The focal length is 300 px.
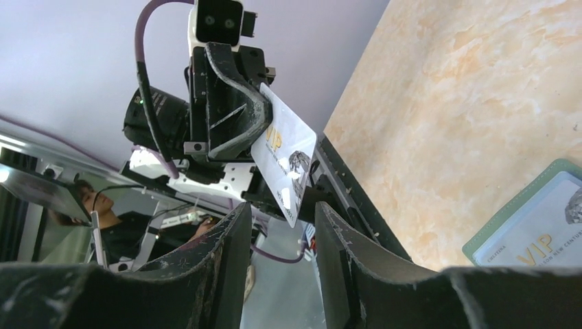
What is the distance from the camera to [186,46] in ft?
2.239

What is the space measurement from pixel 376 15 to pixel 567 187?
624 mm

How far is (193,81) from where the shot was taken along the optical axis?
0.255m

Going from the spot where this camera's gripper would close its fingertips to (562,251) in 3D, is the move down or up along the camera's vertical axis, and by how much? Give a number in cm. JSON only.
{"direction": "down", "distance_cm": 3.5}

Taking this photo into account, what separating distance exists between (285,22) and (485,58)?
48.2 centimetres

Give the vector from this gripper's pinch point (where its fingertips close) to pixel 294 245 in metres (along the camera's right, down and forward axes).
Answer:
(0.010, 0.151, 0.495)

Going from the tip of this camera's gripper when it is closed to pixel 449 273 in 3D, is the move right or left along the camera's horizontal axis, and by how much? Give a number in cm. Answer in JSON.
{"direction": "right", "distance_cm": 2.2}

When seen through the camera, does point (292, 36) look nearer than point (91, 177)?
Yes

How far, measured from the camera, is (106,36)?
656 millimetres

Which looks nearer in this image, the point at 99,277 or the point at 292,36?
the point at 99,277

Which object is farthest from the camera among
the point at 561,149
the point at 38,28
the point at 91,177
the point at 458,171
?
the point at 91,177

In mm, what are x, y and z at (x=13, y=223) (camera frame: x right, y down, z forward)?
(-2782, 567, 2937)

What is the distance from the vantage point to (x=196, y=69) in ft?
0.816

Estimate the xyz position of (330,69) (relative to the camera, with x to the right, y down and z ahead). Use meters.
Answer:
(0.098, -0.243, 0.741)

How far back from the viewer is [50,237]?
126.90 inches

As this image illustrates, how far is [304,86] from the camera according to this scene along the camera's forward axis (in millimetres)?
753

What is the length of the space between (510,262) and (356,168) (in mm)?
309

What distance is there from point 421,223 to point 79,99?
78.0 centimetres

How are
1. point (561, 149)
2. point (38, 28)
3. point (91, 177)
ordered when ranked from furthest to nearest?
point (91, 177) → point (38, 28) → point (561, 149)

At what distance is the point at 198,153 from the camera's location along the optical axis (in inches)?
9.51

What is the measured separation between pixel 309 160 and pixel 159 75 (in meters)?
0.681

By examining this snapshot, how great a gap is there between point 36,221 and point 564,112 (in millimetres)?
4105

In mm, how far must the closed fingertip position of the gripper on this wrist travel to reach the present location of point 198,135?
133

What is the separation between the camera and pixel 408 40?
498 millimetres

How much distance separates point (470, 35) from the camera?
35.9 cm

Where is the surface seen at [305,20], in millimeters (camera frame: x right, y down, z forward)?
(34, -342, 692)

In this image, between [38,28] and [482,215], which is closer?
[482,215]
